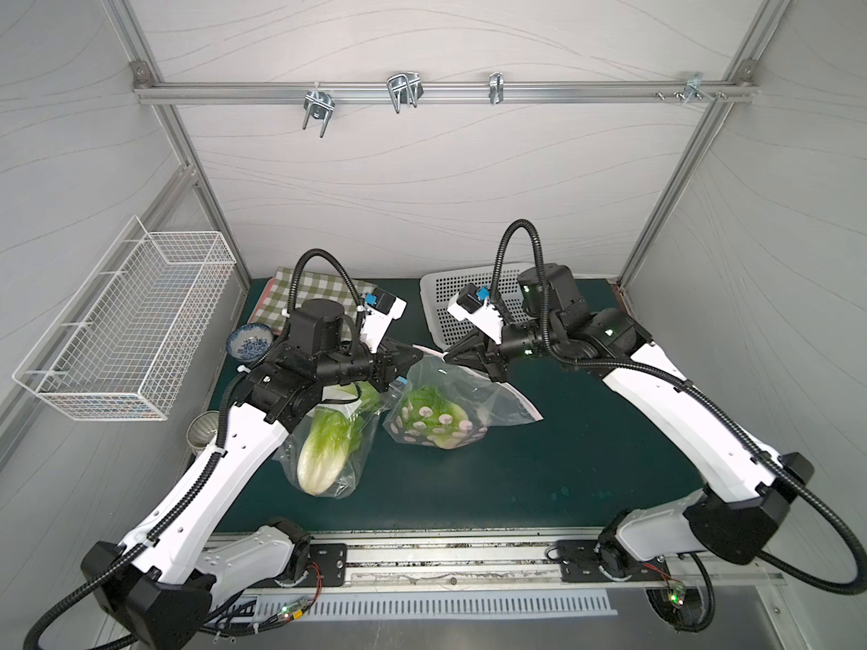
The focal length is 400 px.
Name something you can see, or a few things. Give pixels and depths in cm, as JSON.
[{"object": "aluminium top rail", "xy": [429, 90], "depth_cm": 79.3}, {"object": "aluminium base rail", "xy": [405, 559], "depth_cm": 76.4}, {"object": "blue white porcelain bowl", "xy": [251, 345], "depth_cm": 106.7}]
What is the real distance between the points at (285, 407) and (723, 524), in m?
0.506
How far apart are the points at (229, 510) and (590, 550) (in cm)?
66.8
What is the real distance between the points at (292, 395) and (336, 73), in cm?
66.9
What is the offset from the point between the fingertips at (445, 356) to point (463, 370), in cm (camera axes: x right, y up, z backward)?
2.9, -2.3, 0.1
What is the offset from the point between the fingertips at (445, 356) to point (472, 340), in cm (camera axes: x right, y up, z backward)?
3.7, 3.0, 5.4
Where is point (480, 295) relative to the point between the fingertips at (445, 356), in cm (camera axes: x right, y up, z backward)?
4.2, 9.5, 10.0
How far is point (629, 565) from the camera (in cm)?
65.4
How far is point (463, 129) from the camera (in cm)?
90.8
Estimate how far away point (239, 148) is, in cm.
94.1
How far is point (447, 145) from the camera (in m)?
0.926
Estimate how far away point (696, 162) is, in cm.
93.9
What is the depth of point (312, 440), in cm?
82.8
